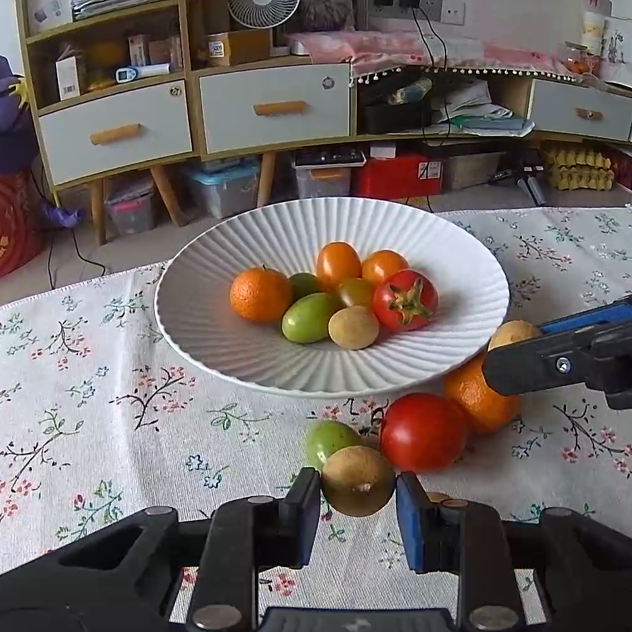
Q1. If the photo is revealed on screen with an upward wipe, which of the smooth orange tomato at (372, 267) or the red tomato at (425, 432) shows up first?
A1. The red tomato.

Q2. Would the smooth orange tomato at (372, 267) have a bigger row number than the red tomato at (425, 432) in an image array where row 0 is the top?
A2. No.

Q3. A crop window starts centred on the image; to bring it closer to the red tomato at (425, 432), should it slide left or right?
A3. Right.

Q4. After spinning the image a half circle, would the red tomato at (425, 432) lie right or left of centre?
A4. Left.

